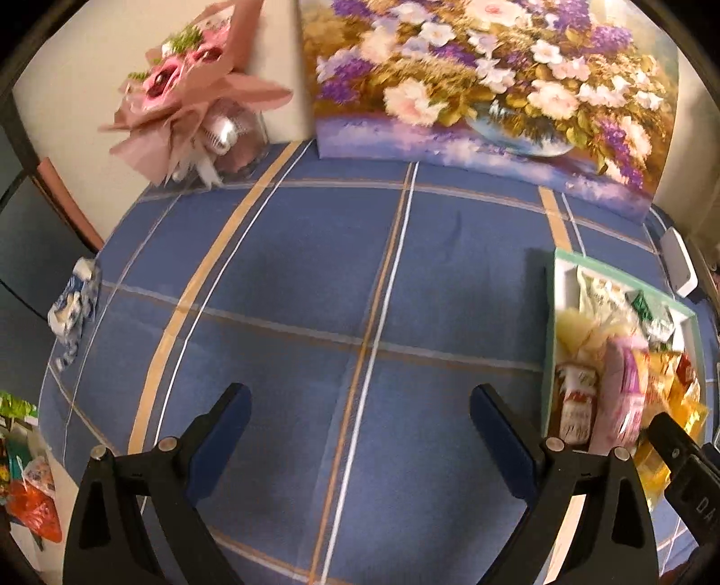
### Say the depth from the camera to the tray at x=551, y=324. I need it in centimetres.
20.4 centimetres.

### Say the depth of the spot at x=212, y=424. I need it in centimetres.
7.5 centimetres.

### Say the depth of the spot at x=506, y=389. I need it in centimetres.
20.4 centimetres.

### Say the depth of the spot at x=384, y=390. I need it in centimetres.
21.9 centimetres.

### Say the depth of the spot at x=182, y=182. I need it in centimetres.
46.6 centimetres.

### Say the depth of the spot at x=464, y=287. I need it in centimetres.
25.8 centimetres.

